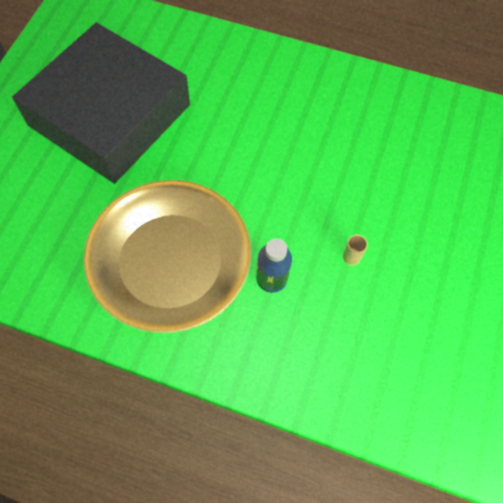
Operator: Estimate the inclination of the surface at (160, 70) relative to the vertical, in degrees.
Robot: 90°
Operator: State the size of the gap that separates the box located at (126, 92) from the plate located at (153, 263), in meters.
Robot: 0.05 m
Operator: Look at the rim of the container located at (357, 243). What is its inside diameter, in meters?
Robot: 0.03 m
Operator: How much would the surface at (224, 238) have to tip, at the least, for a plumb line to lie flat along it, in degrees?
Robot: 68°
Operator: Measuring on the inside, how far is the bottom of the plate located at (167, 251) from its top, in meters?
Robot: 0.03 m
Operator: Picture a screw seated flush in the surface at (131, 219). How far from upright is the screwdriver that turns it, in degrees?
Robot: 23°
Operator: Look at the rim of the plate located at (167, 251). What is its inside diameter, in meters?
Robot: 0.26 m
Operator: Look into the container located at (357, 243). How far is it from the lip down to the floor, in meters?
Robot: 0.05 m
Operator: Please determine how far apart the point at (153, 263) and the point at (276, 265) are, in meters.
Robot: 0.22 m
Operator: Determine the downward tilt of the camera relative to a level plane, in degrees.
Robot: 66°
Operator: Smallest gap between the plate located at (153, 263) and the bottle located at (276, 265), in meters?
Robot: 0.01 m
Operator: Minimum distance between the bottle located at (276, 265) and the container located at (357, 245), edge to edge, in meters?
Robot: 0.10 m
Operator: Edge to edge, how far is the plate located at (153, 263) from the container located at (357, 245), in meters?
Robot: 0.15 m
